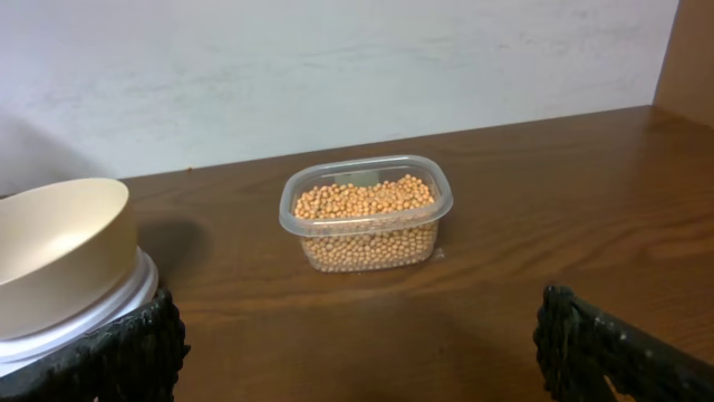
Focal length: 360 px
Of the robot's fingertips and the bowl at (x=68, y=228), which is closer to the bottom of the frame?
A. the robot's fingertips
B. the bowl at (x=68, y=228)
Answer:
A
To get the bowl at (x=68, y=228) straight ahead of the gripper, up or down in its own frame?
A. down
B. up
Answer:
A
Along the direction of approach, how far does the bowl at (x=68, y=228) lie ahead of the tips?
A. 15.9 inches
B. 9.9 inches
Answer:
B
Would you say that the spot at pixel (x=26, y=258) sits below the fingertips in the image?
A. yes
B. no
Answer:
B
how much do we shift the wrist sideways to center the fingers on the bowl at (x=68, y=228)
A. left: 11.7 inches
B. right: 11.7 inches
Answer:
A
